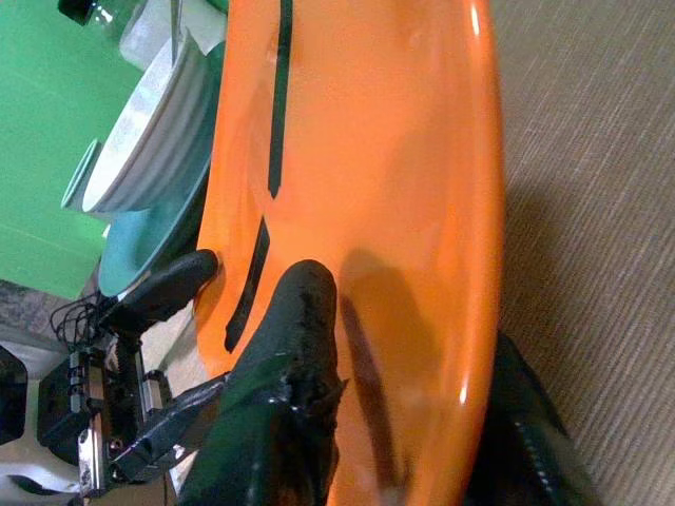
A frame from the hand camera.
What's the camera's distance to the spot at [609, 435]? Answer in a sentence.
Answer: The camera sees the spot at [609, 435] at a depth of 9.0 centimetres.
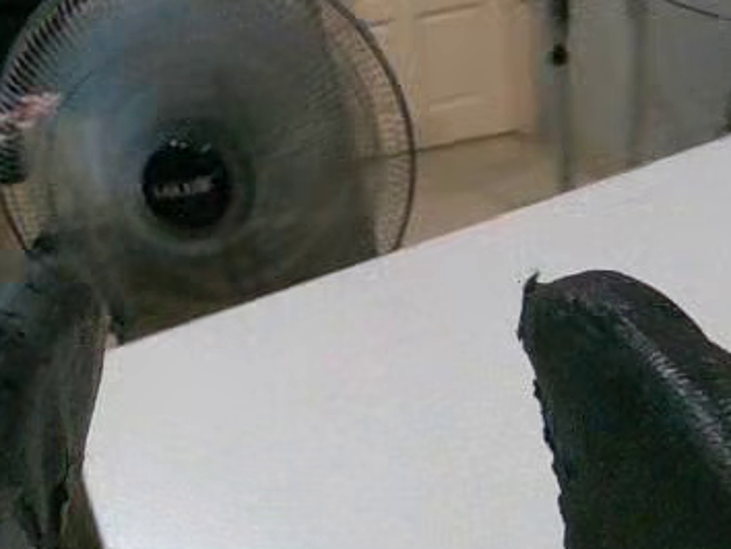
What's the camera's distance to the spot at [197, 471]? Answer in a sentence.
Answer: The camera sees the spot at [197, 471] at a depth of 41.4 centimetres.
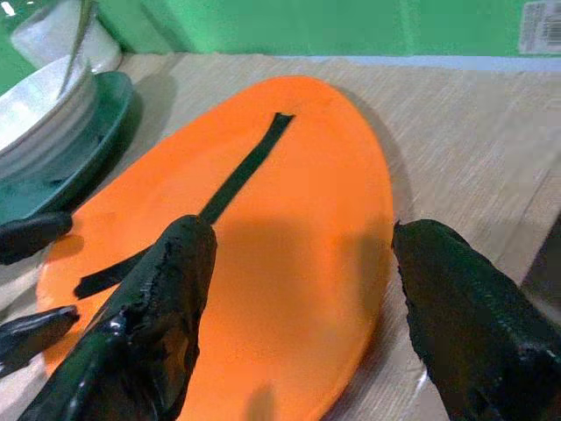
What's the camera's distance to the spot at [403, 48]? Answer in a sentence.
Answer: The camera sees the spot at [403, 48] at a depth of 22.6 centimetres.
